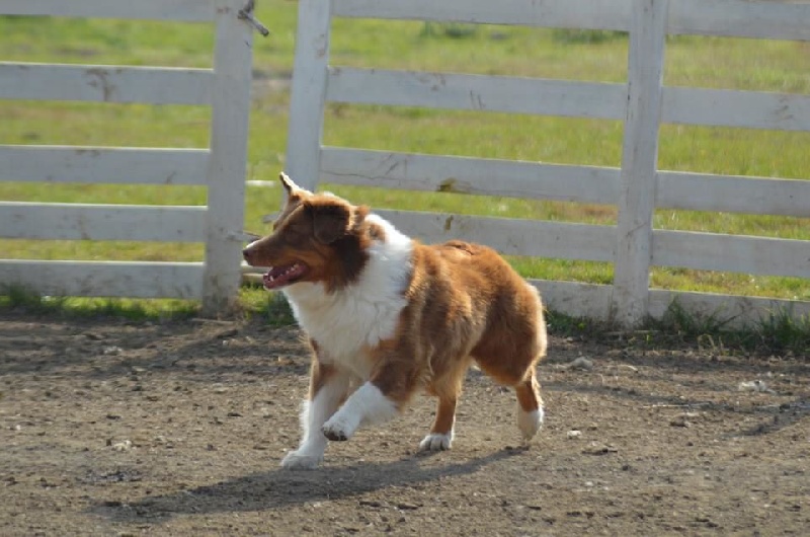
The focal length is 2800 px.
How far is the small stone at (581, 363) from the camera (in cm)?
1485.5
